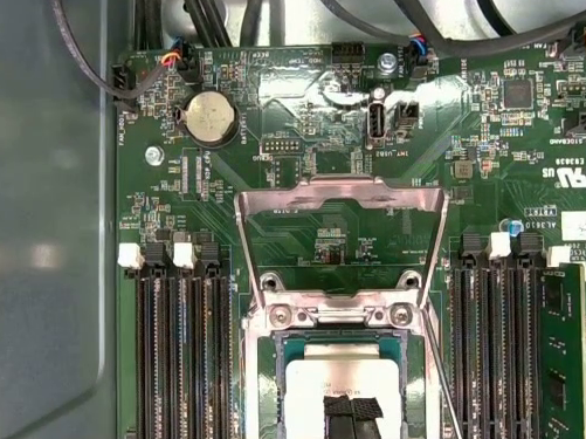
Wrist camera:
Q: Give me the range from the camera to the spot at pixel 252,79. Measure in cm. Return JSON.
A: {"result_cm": 19.1}
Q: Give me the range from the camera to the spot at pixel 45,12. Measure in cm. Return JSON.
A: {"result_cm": 15.5}
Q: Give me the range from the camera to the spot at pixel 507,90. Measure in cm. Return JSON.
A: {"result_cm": 18.1}
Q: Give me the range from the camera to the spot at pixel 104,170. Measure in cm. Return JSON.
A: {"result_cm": 18.8}
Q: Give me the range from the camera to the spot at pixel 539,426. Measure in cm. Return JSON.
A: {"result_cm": 16.7}
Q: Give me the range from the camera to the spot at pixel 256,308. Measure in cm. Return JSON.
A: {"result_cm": 18.0}
